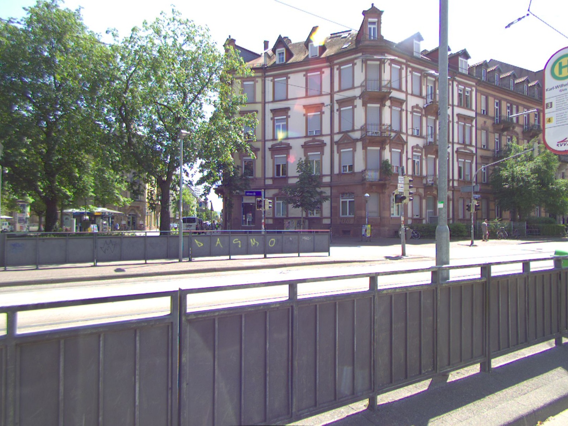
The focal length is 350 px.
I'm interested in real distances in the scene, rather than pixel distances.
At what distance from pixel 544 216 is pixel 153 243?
153ft

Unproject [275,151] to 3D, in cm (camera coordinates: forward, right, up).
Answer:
(3391, -82, 575)

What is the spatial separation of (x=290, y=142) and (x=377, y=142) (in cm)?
799

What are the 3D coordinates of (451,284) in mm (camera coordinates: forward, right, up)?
(8055, 3799, -1571)

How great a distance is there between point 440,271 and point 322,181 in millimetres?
22503

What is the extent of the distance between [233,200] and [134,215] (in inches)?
1487

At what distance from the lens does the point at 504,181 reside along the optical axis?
3447 cm

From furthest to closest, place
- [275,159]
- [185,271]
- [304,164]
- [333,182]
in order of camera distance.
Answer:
1. [275,159]
2. [333,182]
3. [304,164]
4. [185,271]

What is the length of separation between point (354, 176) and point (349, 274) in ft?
72.9

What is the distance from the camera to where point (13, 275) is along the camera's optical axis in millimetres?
7924

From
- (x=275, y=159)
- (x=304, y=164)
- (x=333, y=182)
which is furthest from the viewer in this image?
(x=275, y=159)

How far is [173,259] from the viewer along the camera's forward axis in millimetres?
11165

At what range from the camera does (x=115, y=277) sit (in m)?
8.63

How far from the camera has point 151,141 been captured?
754 inches

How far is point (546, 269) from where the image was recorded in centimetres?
398

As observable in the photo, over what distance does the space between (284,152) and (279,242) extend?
21314 millimetres

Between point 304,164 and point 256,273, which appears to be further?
point 304,164

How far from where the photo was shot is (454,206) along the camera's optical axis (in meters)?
35.8

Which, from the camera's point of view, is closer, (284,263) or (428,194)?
(284,263)

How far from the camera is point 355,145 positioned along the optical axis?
30.6 metres

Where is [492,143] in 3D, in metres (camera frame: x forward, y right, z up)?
(40.39, 23.58, 7.54)

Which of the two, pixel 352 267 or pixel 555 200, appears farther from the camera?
pixel 555 200

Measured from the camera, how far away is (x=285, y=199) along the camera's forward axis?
28.6 meters
